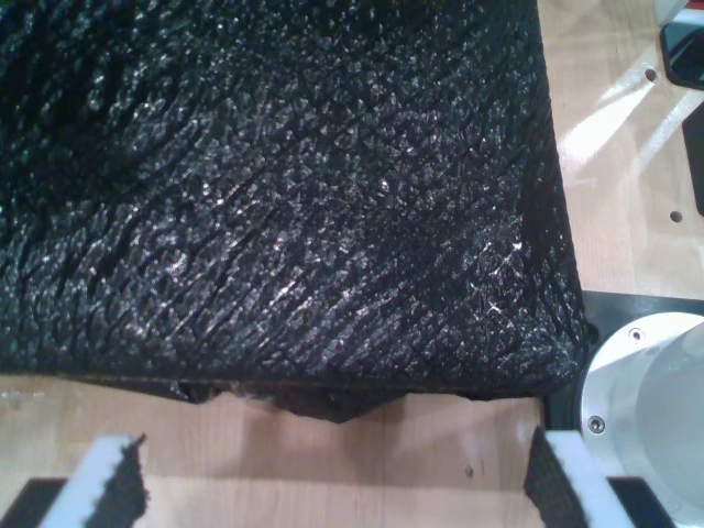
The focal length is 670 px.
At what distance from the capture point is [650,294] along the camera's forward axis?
37.6 cm

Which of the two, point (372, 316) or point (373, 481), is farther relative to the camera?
point (373, 481)

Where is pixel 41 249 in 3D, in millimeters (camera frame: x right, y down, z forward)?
(-112, -7, 242)

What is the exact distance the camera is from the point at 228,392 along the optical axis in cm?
32.8

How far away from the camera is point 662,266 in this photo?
38.3 centimetres

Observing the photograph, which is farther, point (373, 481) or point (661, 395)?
point (373, 481)

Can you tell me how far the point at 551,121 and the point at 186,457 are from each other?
0.751ft

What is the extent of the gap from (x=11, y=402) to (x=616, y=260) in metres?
0.32

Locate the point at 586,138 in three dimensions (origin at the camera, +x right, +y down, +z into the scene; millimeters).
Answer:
(141, -79, 407)

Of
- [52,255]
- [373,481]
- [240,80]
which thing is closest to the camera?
[52,255]

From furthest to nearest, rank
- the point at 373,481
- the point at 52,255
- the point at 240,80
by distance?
the point at 373,481, the point at 240,80, the point at 52,255

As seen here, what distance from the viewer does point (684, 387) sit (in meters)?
0.28

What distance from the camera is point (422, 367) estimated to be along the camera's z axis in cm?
24.7

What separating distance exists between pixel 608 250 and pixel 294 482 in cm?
21.5

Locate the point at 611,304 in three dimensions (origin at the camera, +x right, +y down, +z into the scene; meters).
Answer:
(0.140, 0.019, 0.366)

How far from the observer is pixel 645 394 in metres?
0.31

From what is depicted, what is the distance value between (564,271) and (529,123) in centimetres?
7.2

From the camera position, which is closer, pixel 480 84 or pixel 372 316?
pixel 372 316

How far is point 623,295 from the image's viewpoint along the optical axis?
1.214 feet

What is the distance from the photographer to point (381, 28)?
309 millimetres

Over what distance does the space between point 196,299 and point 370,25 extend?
6.05 inches

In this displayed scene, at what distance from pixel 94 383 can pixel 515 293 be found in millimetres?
200

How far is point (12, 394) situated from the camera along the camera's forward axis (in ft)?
1.04
